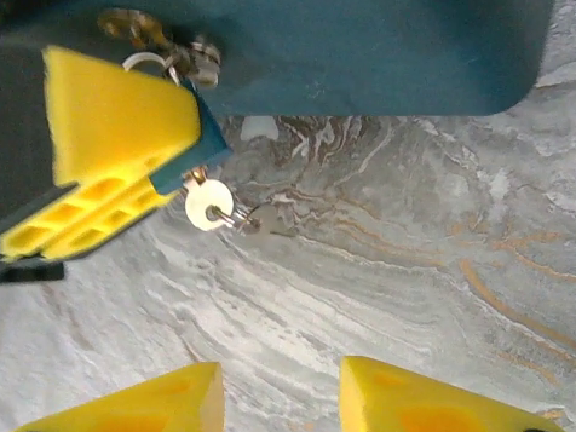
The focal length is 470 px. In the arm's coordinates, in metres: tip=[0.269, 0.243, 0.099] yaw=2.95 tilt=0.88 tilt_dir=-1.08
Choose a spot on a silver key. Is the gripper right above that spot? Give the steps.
Silver key: pixel (208, 203)
Spot straight below the gripper: (431, 345)
Gap right in the image ≈ -0.037 m
Gap up in the image ≈ 0.044 m
Image right, in the arm's axes = (cos(yaw), sin(yaw)) = (cos(2.95), sin(2.95)) = (-0.982, 0.190)
Image up, in the arm's axes = (-sin(yaw), cos(yaw)) = (-0.190, -0.982)
Move = gap right × image right + gap up × image up = -0.037 × (-0.982, 0.190) + 0.044 × (-0.190, -0.982) = (0.028, -0.050) m
Goal = tip + move = (0.269, 0.243) + (0.028, -0.050) = (0.297, 0.193) m
Distance to move = √(0.028² + (-0.050)²) = 0.057 m
Lined up (within 0.02 m)? 0.057 ≥ 0.02, so no
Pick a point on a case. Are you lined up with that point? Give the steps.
Case: pixel (372, 10)
Spot straight below the gripper: (431, 345)
Gap right in the image ≈ 0.025 m (measured parallel to the ground, though from here the point appears left of the landing spot)
Gap up in the image ≈ 0.072 m
Image right, in the arm's axes = (cos(yaw), sin(yaw)) = (cos(2.95), sin(2.95)) = (-0.982, 0.190)
Image up, in the arm's axes = (-sin(yaw), cos(yaw)) = (-0.190, -0.982)
Move = gap right × image right + gap up × image up = 0.025 × (-0.982, 0.190) + 0.072 × (-0.190, -0.982) = (-0.038, -0.066) m
Goal = tip + move = (0.269, 0.243) + (-0.038, -0.066) = (0.231, 0.177) m
Distance to move = √((-0.038)² + (-0.066)²) = 0.076 m
Lined up (within 0.02 m)? 0.076 ≥ 0.02, so no
